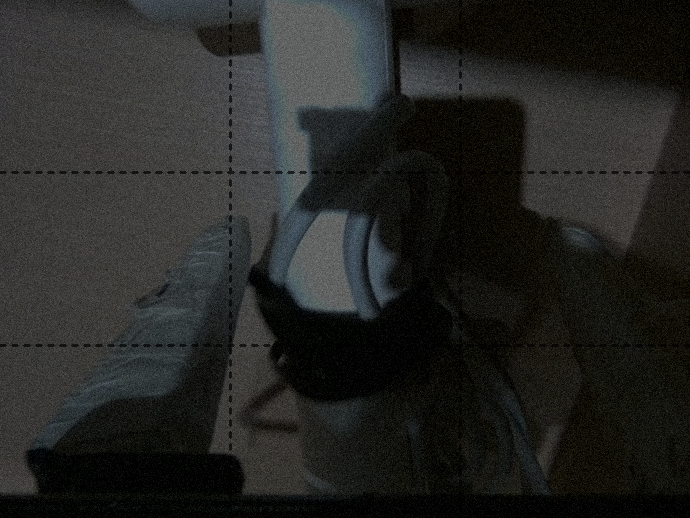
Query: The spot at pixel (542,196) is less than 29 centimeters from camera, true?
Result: Yes
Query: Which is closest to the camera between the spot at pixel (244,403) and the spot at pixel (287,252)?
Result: The spot at pixel (287,252)
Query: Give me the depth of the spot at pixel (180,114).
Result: 15 centimeters
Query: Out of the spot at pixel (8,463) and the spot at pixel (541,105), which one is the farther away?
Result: The spot at pixel (8,463)
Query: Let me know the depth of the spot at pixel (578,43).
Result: 14 centimeters
